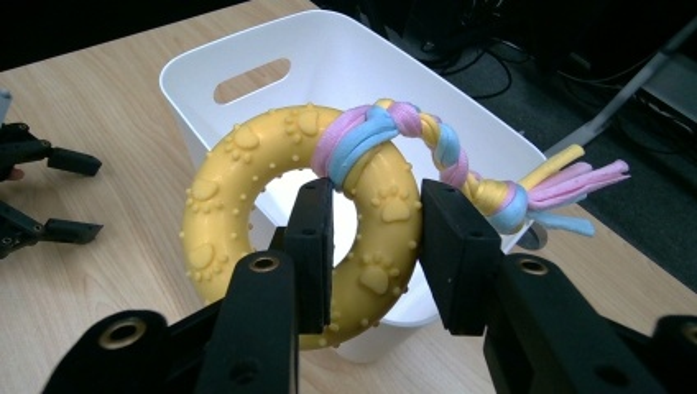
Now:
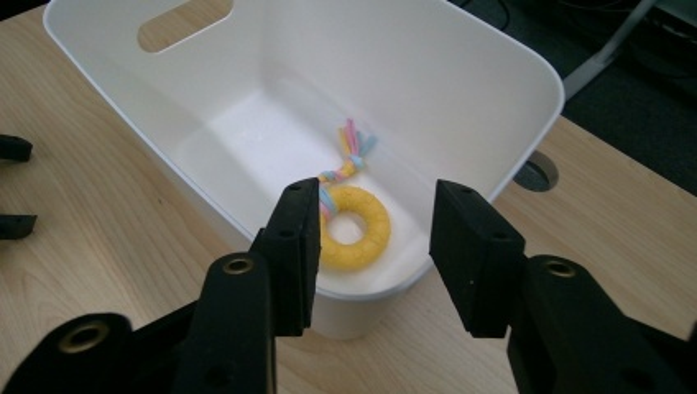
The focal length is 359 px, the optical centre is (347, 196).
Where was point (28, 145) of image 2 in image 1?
[98, 163]
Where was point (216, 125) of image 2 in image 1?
hidden
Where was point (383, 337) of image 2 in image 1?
[391, 363]
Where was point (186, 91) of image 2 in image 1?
hidden
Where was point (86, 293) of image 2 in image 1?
[137, 298]
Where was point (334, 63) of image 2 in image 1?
hidden
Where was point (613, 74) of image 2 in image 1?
[603, 143]
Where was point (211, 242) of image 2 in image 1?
hidden
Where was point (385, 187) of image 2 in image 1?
hidden
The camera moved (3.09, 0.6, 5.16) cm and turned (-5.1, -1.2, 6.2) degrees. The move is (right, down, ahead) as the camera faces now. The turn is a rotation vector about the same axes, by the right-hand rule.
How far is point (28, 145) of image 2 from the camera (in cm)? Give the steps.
In image 1: (98, 163)
Lens distortion: small
With the camera's turn undone = (98, 163) rotated by (5.1, 1.2, -6.2) degrees = (103, 158)
Shift in x = 103 - 28 = 75 px
Pixels from centre = 103 - 347 = -244 px
Depth = (focal length * move right - pixels from centre * move ahead) / shift = (359 * 3.09 - (-244) * 5.16) / 75 = (1109.31 - (-1259.04)) / 75 = 2368.35 / 75 = 31.6 cm
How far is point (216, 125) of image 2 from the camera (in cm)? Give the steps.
In image 1: hidden, so can't triangulate
Depth: about 33.6 cm
